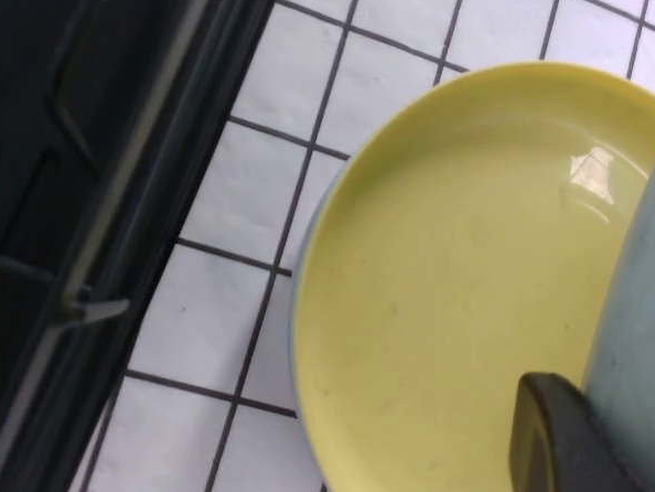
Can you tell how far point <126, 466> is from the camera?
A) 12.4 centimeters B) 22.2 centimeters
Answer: B
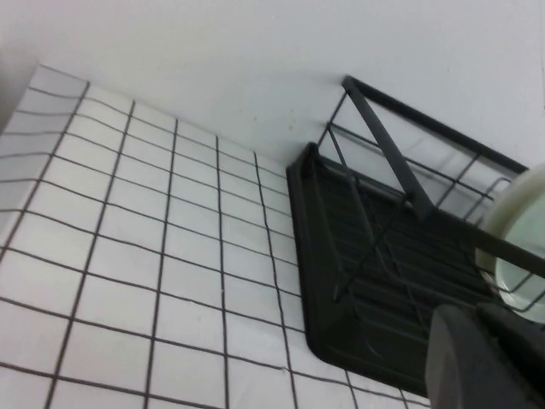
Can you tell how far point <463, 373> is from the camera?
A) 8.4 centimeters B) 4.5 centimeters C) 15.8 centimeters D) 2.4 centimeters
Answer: A
